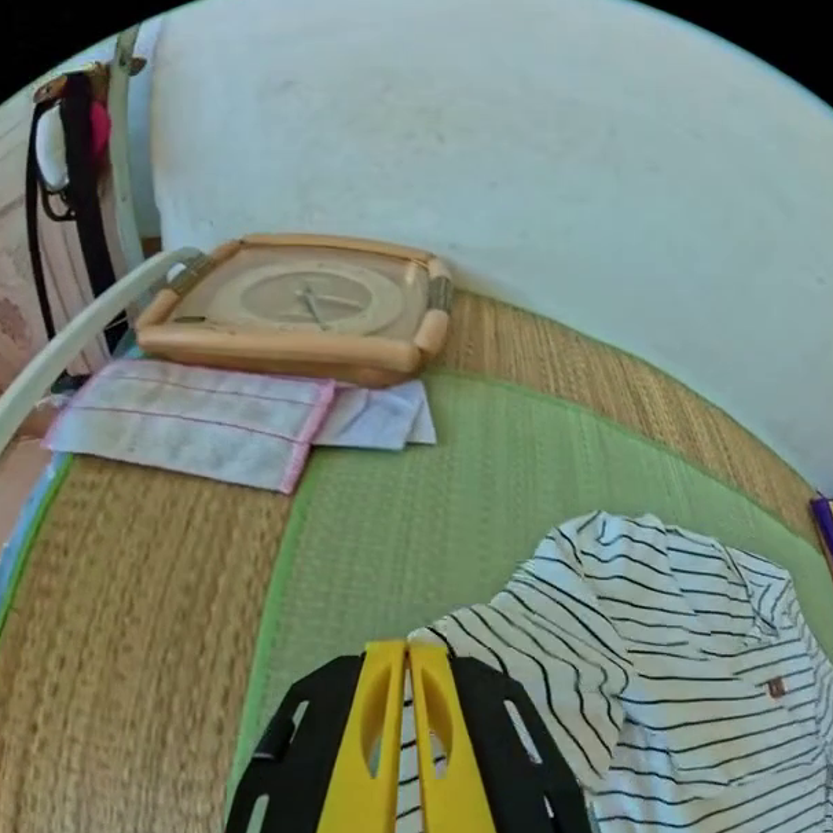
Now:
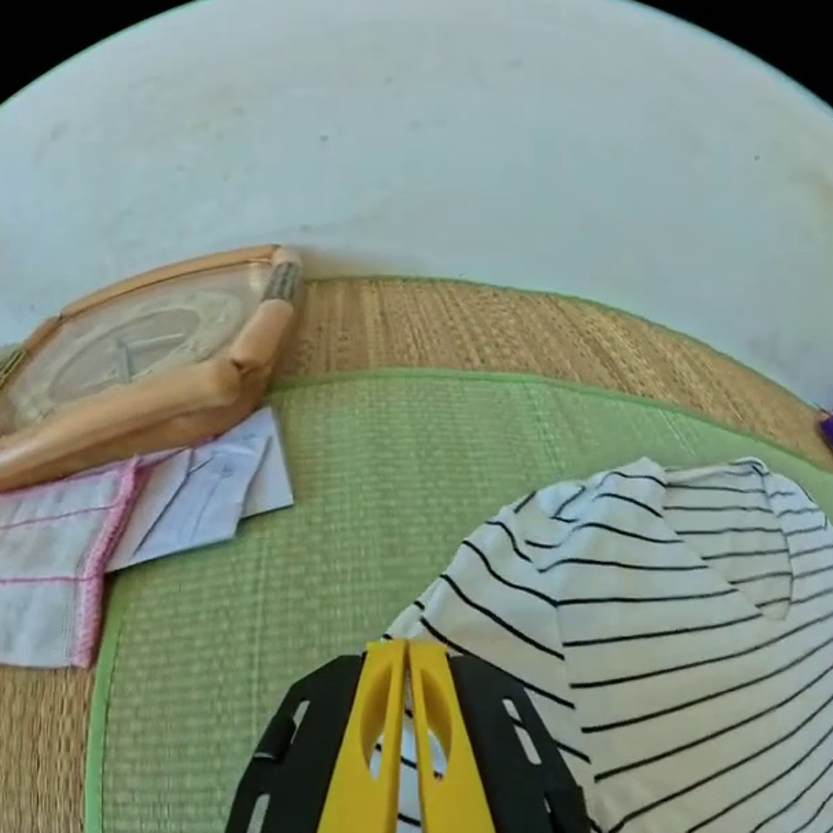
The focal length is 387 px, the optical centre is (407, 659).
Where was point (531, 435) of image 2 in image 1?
[576, 448]
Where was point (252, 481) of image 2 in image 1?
[413, 422]
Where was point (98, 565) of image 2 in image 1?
[309, 437]
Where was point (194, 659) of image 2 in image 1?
[368, 509]
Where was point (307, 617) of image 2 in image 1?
[437, 507]
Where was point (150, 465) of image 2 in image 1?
[341, 389]
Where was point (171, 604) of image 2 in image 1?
[354, 476]
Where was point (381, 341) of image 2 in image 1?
[494, 357]
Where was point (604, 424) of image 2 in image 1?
[624, 453]
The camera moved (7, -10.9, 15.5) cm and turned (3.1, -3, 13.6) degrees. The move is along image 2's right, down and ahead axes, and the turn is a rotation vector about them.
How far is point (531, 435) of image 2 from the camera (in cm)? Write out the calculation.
Match in image 1: (576, 448)
Lens distortion: too large to triangulate
Estimated depth ≈ 26.9 cm
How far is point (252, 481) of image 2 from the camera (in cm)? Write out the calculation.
Match in image 1: (413, 422)
Lens distortion: too large to triangulate
Estimated depth ≈ 22.8 cm
